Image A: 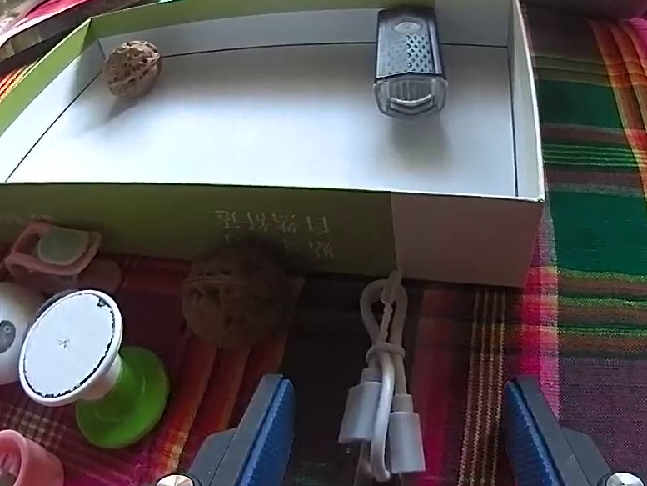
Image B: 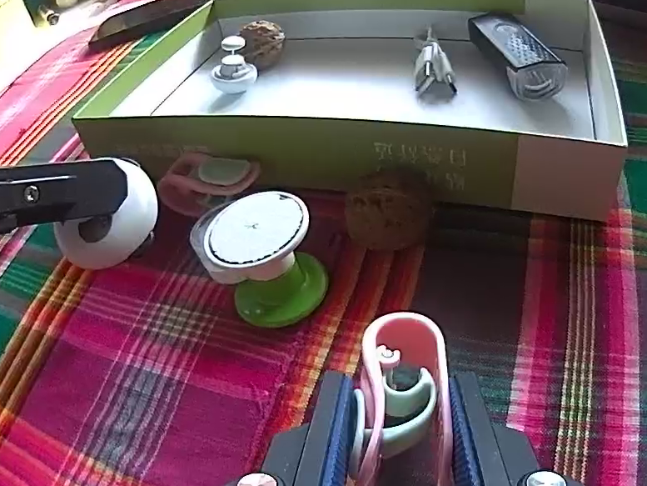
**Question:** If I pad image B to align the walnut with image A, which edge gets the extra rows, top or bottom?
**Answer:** bottom

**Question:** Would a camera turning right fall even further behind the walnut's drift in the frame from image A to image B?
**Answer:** no

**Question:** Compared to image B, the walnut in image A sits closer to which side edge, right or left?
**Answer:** left

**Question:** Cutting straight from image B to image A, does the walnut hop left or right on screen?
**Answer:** left

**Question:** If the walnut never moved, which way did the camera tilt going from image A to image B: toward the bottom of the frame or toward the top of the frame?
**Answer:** toward the top of the frame

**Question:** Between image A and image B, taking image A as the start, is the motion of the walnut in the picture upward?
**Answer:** no

